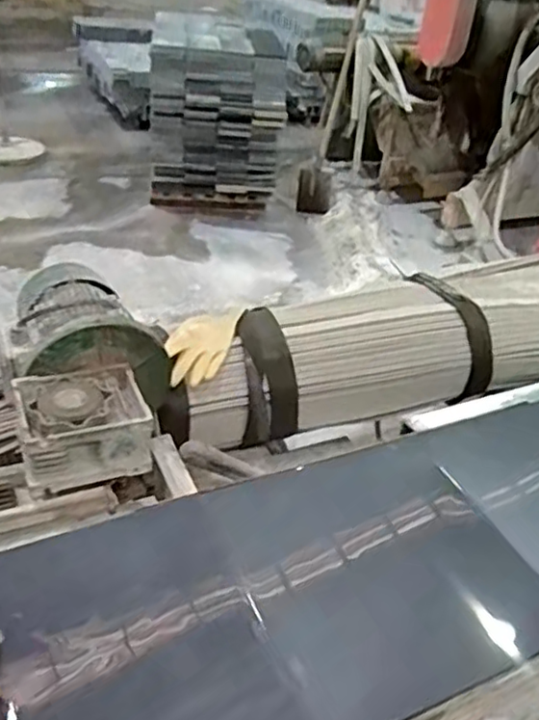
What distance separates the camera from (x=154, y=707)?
577 millimetres

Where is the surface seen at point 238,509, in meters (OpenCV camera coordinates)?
(-0.036, 0.171, 0.750)

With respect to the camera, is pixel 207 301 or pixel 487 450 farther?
pixel 207 301

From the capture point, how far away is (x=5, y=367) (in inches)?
34.30

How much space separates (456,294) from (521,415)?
0.379 meters

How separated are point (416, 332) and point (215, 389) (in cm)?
38.6

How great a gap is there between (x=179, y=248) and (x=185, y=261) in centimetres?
11.7

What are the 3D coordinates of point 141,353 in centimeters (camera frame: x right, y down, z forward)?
(-17.4, -1.0, 88.7)

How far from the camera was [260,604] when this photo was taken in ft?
2.183

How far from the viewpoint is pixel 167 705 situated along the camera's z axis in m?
0.577

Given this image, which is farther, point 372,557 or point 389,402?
point 389,402

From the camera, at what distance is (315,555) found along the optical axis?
72.8 centimetres

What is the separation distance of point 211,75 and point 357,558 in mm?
2472

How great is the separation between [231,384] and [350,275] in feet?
6.118

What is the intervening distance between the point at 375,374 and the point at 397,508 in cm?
41.6

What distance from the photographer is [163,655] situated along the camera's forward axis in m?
0.617

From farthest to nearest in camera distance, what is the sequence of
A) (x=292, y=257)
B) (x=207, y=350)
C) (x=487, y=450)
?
(x=292, y=257)
(x=207, y=350)
(x=487, y=450)

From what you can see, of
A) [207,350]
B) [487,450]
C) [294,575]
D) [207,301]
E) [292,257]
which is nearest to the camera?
[294,575]

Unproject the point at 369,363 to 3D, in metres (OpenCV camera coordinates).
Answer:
(0.180, 0.007, 1.167)

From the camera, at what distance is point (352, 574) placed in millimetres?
720

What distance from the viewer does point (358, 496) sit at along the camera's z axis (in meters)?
0.790

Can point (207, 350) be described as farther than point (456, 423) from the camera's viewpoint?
Yes

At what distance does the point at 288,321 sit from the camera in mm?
1206
